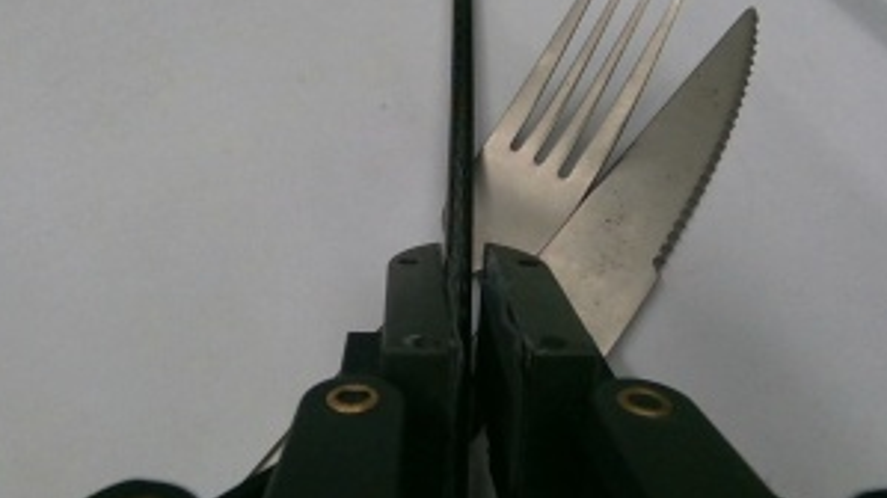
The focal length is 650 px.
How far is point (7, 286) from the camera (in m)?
0.138
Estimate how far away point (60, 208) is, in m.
0.145
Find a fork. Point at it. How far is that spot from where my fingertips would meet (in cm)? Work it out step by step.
Where the fingertips would meet: pixel (448, 287), depth ≈ 11.2 cm
Fork: pixel (535, 182), depth ≈ 12.9 cm
Forward = object depth - fingertip depth = 12.9 - 11.2 = 1.7 cm
Right of the fingertips ≈ 1.9 cm
Down from the fingertips ≈ -2.0 cm
Total distance = √(forward² + right² + down²) = √(1.7² + 1.9² + (-2.0)²) = 3.2 cm
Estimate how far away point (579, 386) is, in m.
0.071
